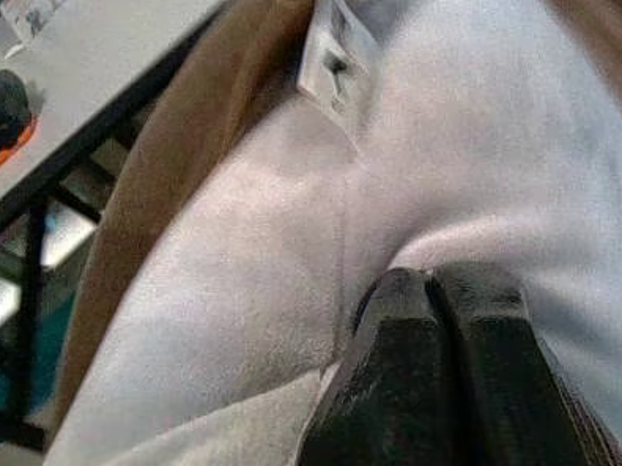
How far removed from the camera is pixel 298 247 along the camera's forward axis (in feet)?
0.372

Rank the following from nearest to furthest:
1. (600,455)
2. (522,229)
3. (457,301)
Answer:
(600,455), (457,301), (522,229)

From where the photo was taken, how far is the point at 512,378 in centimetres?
6.2

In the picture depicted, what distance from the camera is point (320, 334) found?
0.345 feet

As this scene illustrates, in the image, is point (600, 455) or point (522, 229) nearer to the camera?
point (600, 455)

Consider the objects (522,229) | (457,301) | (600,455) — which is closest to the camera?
(600,455)

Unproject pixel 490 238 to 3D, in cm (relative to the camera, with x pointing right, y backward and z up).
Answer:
(3.0, -10.6, -0.1)

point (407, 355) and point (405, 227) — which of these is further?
point (405, 227)

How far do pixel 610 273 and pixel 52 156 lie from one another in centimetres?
59.2

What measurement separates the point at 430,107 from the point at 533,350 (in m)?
0.061

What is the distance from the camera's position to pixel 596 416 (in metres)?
0.064

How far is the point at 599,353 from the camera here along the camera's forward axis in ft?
0.344

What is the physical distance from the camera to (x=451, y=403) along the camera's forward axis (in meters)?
0.062

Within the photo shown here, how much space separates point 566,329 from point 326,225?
4.5 cm

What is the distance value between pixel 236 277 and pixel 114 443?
1.23 inches

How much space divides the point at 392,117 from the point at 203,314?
48 millimetres

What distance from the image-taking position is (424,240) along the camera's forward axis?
10.7cm

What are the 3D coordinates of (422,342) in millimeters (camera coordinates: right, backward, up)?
(12, -69, -12)

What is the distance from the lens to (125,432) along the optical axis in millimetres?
101

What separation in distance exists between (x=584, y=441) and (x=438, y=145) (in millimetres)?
66

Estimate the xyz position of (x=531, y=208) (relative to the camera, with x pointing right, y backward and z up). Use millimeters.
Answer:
(39, -111, 4)

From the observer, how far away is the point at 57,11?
0.935 meters

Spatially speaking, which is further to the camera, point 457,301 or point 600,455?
point 457,301
